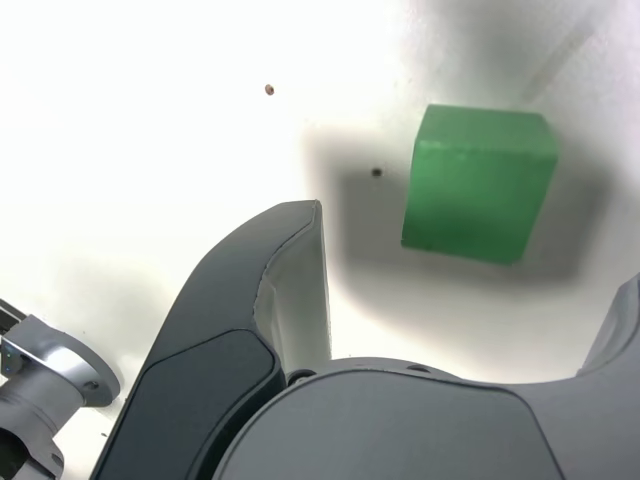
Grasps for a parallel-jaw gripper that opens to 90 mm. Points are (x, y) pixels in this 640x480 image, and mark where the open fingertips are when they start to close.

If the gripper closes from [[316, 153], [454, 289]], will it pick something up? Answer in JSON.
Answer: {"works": false, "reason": "slips"}

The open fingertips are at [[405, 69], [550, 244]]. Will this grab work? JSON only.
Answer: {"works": true}

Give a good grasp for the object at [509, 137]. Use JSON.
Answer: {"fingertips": [[390, 160], [561, 181]]}

